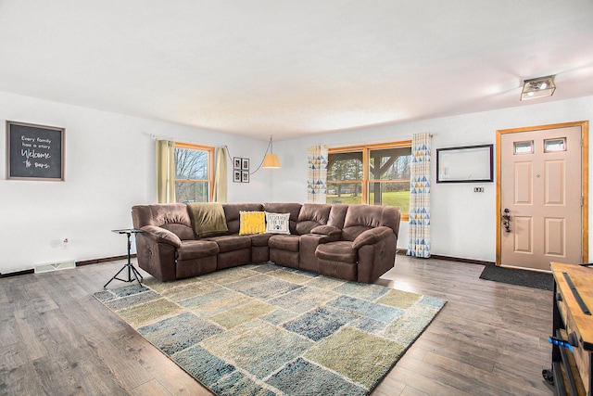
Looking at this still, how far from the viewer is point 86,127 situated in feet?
15.2

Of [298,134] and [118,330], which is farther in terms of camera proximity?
[298,134]

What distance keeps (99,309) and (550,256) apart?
18.8ft

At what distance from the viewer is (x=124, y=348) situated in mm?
2178

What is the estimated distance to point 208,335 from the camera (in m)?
2.37

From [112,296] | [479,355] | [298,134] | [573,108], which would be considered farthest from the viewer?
[298,134]

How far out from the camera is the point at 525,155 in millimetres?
4422

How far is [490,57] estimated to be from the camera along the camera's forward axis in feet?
9.11

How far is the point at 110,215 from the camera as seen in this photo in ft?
16.0

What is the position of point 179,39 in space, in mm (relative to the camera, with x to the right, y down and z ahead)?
(-983, -1328, 2471)

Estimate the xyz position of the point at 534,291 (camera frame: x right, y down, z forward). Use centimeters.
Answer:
(276, 109, 342)

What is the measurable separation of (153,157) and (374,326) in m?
4.73

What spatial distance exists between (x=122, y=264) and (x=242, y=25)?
4067 millimetres

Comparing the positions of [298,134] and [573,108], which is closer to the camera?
[573,108]

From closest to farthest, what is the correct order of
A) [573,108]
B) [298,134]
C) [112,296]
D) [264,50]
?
[264,50], [112,296], [573,108], [298,134]

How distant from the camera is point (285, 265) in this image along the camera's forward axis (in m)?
4.55

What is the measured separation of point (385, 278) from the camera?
13.0 feet

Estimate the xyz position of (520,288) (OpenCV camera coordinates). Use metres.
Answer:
(2.68, 1.09, 3.52)

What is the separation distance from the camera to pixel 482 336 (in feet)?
7.81

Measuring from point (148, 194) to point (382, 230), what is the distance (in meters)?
4.09

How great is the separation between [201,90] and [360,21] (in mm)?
2257

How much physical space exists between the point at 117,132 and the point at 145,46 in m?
2.89

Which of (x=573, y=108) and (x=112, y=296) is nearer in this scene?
(x=112, y=296)
